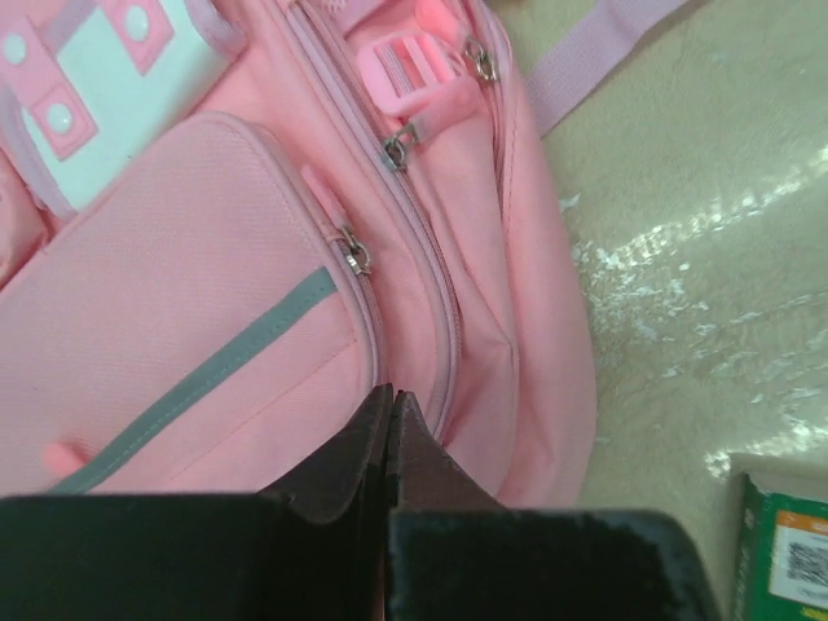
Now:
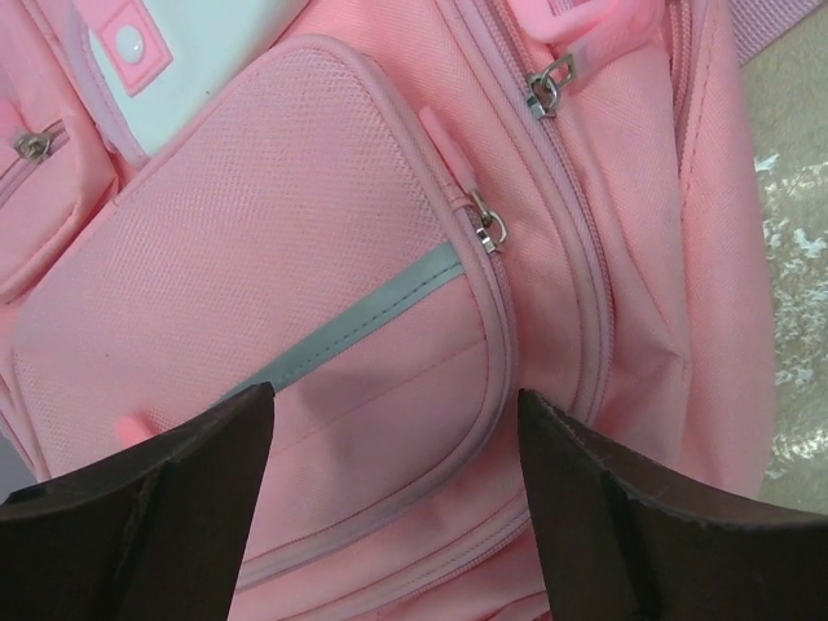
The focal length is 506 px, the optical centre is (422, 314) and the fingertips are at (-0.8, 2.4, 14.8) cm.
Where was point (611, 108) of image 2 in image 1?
[448, 162]
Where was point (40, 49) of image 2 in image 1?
out of view
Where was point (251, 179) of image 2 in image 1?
[167, 226]
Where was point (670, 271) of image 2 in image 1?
[497, 280]
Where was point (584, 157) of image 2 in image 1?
[429, 200]
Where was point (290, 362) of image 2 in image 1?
[202, 377]
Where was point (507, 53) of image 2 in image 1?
[366, 124]
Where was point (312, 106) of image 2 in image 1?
[215, 167]
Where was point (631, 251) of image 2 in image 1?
[468, 268]
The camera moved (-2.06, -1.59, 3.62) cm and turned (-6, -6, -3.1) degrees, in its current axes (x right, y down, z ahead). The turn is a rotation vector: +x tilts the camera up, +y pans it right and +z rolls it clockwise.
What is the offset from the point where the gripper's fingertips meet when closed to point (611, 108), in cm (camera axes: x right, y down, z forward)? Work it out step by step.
Match in image 1: (448, 162)
Lens distortion: small
With the camera's turn undone = (448, 162) rotated by (6, 6, 3.1) degrees = (514, 103)
Shift in x = 514 - 611 = -97 px
Pixels from centre = 514 - 422 = 92 px
Depth = (focal length * move right - pixels from centre * move ahead) / shift = (506 * (-2.06) - 92 * 3.62) / (-97) = (-1042.36 - 333.04) / (-97) = -1375.4 / (-97) = 14.2 cm
Right of the camera = (x - centre x) * depth / focal length = (611 - 422) * 14.2 / 506 = 5.3 cm
Down from the camera = (y - centre y) * depth / focal length = (108 - 314) * 14.2 / 506 = -5.8 cm
Offset = (right, down, depth) - fingertips = (5.3, -5.8, 14.2) - (-0.8, 2.4, 14.8) = (6.1, -8.2, -0.6) cm
If I closed now, would that point be between the fingertips? no
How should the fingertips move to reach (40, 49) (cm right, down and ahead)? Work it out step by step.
Match in image 1: out of view, so can't triangulate
Depth ~ 20.4 cm
Right of the camera ~ -15.6 cm
Down from the camera ~ -10.8 cm
Offset = (right, down, depth) - fingertips = (-15.6, -10.8, 20.4) - (-0.8, 2.4, 14.8) = (-14.8, -13.2, 5.6) cm
If I closed now, would that point be between the fingertips? no
